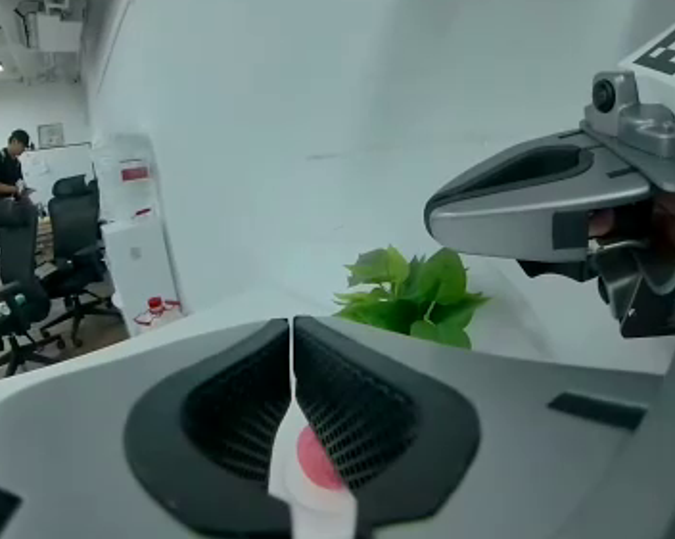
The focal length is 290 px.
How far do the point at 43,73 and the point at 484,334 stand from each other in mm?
5634

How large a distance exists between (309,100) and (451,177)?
0.955 ft

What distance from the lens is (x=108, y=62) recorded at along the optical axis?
1538 millimetres

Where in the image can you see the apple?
(317, 461)

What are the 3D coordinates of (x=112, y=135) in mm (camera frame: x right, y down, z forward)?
(-1066, -581, 1006)

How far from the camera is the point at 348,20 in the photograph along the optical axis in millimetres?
352

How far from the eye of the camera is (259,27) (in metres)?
0.464

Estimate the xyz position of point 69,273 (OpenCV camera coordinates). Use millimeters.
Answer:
(-1805, 155, 1537)

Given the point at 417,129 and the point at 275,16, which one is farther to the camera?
the point at 275,16

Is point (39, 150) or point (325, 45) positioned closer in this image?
point (325, 45)

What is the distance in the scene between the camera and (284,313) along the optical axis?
24.20 inches

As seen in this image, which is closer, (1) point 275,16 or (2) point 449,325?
(2) point 449,325

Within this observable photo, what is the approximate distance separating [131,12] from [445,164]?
1.921 meters

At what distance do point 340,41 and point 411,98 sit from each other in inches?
6.51

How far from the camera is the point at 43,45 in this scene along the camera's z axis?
1503 mm

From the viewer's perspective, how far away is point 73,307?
5.395 feet

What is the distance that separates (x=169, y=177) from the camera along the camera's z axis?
1070 mm

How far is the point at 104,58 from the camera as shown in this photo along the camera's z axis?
1.637 m
